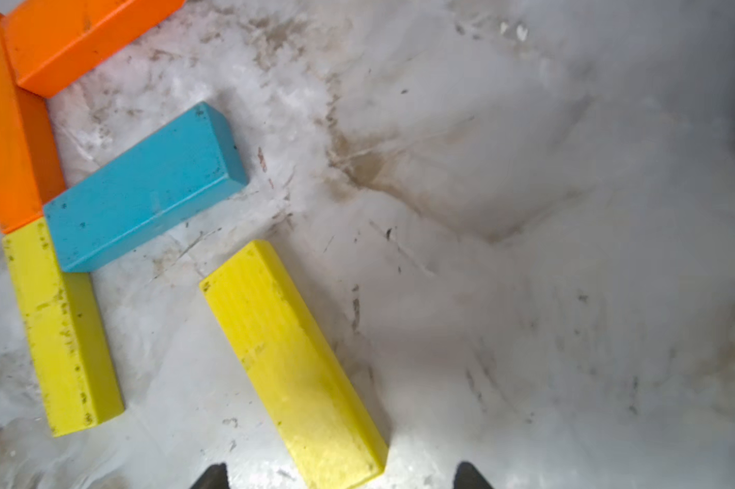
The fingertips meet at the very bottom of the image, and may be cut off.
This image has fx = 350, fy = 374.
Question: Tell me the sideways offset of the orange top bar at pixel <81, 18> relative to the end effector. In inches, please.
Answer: 4.2 in to the left.

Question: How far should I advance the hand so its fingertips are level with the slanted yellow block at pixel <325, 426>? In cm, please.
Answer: 2.6 cm.

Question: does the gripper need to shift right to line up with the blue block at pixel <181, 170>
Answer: Nope.

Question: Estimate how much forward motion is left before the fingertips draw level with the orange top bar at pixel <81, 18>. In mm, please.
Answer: 109 mm.

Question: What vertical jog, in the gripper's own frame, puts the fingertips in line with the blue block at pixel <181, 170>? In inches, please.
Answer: 2.6 in up.

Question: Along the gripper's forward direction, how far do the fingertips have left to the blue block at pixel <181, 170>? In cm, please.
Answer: 7.3 cm.

